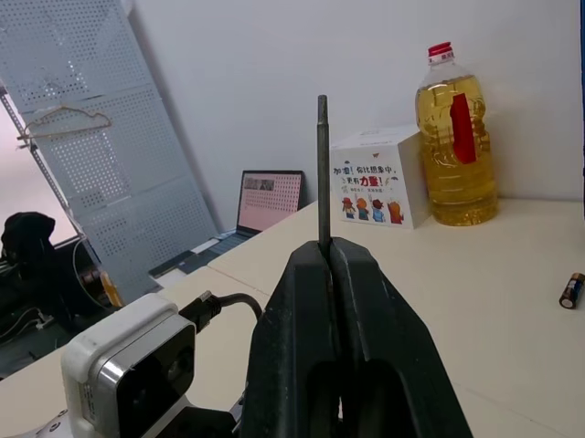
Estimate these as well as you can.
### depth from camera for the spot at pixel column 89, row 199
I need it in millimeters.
1304mm

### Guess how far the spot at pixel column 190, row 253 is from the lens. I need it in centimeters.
116.0cm

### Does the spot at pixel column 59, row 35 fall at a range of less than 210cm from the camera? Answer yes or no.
yes

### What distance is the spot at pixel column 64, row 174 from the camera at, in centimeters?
125.8cm

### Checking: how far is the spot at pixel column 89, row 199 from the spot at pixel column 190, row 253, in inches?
18.7in

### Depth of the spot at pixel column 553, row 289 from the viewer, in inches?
14.7in

